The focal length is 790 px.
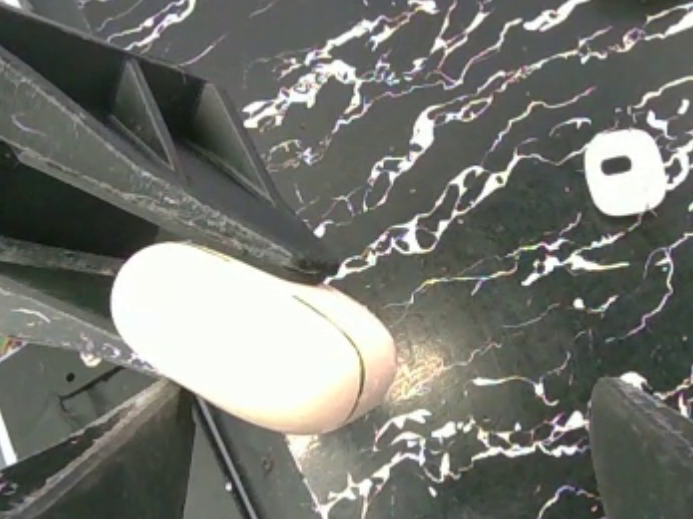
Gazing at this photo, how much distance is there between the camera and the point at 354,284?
50.5 centimetres

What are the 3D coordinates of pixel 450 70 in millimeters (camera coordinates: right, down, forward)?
(73, -131, 544)

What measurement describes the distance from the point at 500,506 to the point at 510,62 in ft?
0.964

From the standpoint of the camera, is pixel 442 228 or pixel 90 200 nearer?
pixel 90 200

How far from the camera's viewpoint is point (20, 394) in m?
0.531

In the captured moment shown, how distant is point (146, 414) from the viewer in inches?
4.80

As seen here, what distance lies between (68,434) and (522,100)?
1.211ft

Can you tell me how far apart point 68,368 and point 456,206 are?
27.6 cm

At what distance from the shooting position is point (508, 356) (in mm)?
464

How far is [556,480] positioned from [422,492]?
0.077m

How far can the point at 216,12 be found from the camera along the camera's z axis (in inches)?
24.15

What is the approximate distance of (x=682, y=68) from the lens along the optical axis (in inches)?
19.79

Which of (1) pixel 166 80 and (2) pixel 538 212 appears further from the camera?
(2) pixel 538 212

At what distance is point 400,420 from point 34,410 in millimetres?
244

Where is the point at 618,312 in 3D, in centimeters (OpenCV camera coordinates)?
(16.2, 3.2, 45.7)

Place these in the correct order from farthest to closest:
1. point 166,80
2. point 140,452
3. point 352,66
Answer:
point 352,66 > point 166,80 > point 140,452

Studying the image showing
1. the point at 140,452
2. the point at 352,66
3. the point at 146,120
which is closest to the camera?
the point at 140,452

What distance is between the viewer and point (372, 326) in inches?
5.91

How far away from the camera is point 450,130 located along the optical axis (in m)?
0.528

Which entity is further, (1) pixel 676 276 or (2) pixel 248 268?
(1) pixel 676 276

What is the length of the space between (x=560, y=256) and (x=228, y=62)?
0.940ft

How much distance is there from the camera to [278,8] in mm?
600

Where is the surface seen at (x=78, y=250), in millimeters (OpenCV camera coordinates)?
(-71, -2, 212)
